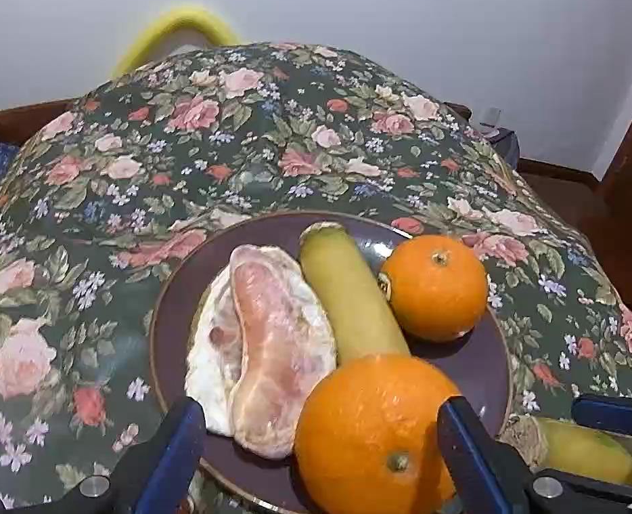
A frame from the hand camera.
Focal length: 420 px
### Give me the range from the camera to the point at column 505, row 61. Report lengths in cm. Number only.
146.2

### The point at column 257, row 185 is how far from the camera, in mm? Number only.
412

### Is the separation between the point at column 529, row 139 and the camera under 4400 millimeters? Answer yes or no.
Yes.

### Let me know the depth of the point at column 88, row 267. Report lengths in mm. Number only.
236

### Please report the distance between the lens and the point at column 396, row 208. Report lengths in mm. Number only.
353

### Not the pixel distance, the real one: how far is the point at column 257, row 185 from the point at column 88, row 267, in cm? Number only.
21.0

